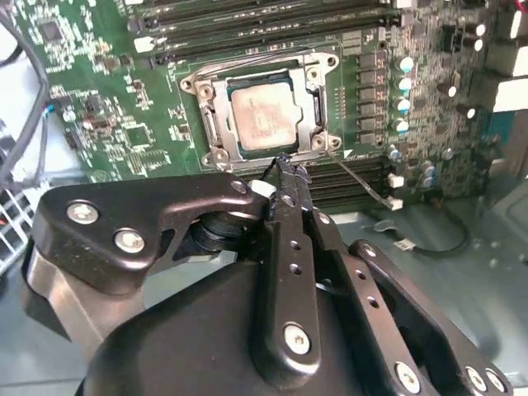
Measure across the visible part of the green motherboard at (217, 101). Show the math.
Actual size ≈ 27.9 cm
Endpoints: (54, 101), (467, 101)
Size in pixels = 467 - 54 = 413 px
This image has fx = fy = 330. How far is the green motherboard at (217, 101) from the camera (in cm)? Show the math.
Distance from the camera = focal length * actual size / size in pixels = 330 * 27.9 / 413 = 22.3 cm
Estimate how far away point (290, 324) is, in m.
0.064
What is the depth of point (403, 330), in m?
0.097
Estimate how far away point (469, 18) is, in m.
0.191
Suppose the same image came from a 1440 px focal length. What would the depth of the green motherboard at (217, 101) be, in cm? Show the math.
Distance from the camera = focal length * actual size / size in pixels = 1440 * 27.9 / 413 = 97.3 cm
